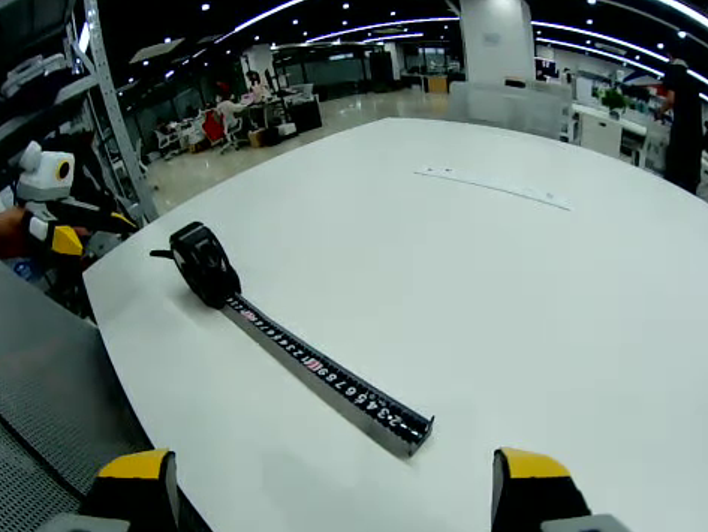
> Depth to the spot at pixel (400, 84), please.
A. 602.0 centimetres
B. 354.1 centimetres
A
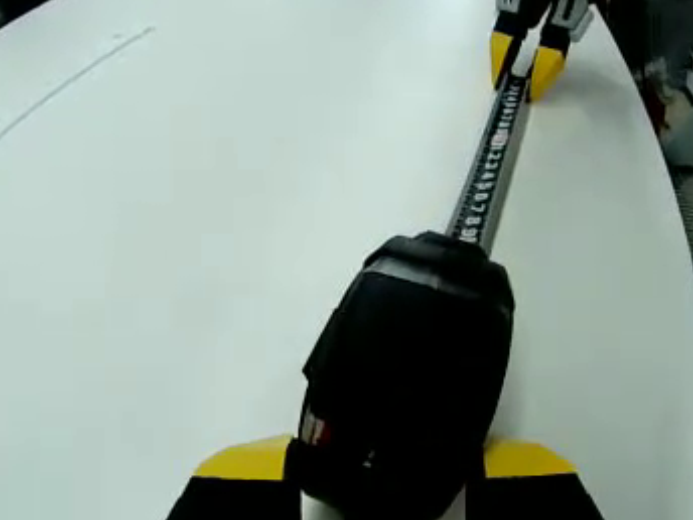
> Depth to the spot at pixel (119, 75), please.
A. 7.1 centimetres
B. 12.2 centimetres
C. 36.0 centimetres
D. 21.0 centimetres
C
